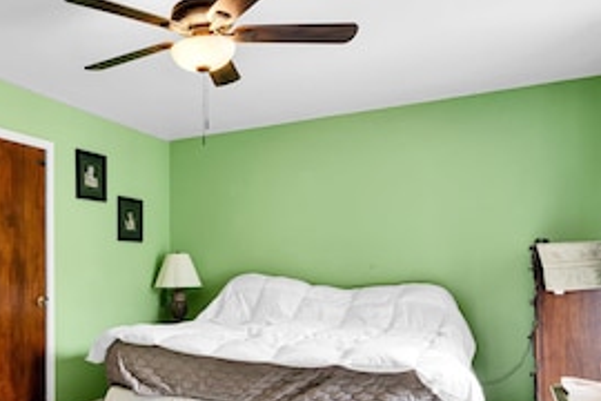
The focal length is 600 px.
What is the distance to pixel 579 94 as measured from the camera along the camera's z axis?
479cm

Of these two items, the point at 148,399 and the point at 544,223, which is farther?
the point at 544,223

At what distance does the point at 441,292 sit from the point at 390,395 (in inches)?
69.6

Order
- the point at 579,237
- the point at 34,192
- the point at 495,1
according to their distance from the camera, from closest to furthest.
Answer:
the point at 495,1 < the point at 34,192 < the point at 579,237

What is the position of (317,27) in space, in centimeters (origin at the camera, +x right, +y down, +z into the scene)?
(3, -69, 262)

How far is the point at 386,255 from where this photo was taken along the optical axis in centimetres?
507

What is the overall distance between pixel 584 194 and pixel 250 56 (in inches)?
99.6

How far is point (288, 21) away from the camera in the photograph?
126 inches

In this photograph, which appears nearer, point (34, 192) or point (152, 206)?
point (34, 192)

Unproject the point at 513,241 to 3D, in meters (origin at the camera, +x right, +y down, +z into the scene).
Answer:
(1.43, 0.33, 4.83)

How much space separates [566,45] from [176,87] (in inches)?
90.4

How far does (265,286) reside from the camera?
16.5ft

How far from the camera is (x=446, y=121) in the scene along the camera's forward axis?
16.5 feet

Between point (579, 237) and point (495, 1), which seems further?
point (579, 237)

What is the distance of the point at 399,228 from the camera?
5.06 m

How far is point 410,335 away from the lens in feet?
14.0

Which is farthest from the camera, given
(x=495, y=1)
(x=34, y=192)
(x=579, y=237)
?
(x=579, y=237)

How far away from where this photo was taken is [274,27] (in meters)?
2.59

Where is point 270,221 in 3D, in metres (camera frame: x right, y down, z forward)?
(-0.31, 0.20, 5.40)

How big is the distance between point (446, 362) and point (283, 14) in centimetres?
195

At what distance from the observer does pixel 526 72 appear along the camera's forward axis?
4526 mm

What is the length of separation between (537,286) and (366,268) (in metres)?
1.30

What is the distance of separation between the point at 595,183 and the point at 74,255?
366 centimetres
